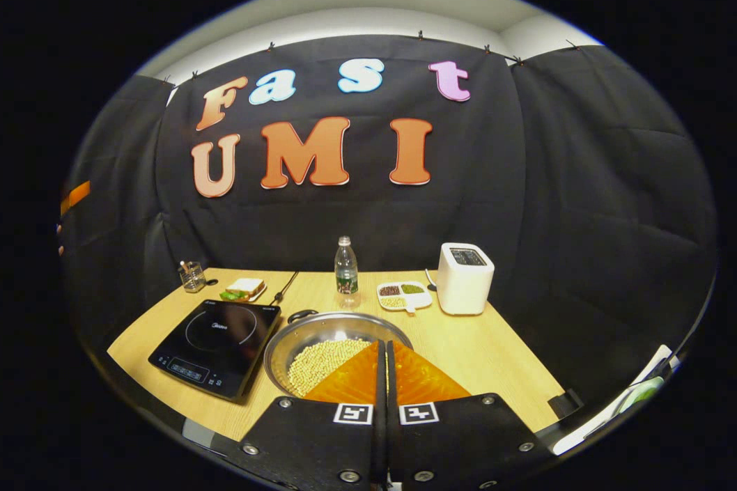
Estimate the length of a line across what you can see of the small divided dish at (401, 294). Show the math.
Actual size ≈ 15.3 cm
Edge pixels: (377, 297), (430, 297)
Size in pixels = 430 - 377 = 53 px
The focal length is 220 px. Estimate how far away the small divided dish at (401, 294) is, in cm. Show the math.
Distance from the camera = focal length · actual size / size in pixels = 220 · 15.3 / 53 = 63.5 cm
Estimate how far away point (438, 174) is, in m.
0.830
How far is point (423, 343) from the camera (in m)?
0.439
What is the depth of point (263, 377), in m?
0.302
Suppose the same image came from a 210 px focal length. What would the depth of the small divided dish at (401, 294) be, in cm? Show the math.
Distance from the camera = focal length · actual size / size in pixels = 210 · 15.3 / 53 = 60.6 cm
